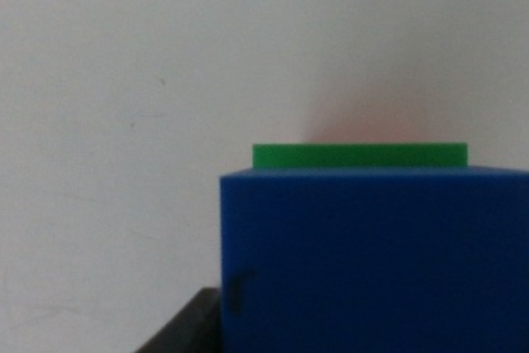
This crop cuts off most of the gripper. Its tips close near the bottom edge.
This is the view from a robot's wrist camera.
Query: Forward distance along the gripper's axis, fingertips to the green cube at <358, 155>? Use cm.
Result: In the pointing direction, the distance still to close between the jaws and the green cube at <358, 155> is 13.6 centimetres.
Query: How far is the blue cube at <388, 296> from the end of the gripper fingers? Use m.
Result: The separation between the fingertips and the blue cube at <388, 296> measures 0.020 metres.
